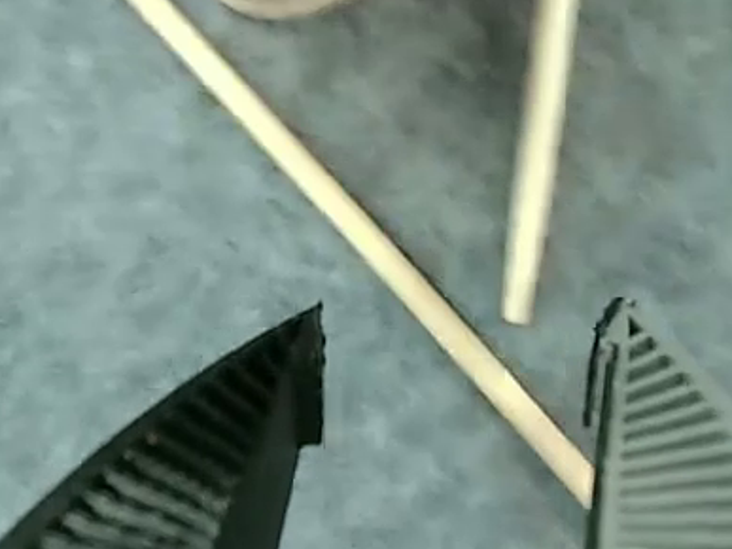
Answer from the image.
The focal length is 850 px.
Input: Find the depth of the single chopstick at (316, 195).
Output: Estimated at 15.8 cm.
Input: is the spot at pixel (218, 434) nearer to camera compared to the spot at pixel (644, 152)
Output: Yes.
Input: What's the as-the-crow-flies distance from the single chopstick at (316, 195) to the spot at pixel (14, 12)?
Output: Somewhere around 6.9 cm.
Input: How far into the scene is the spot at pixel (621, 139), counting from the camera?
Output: The spot at pixel (621, 139) sits about 15.0 cm away.
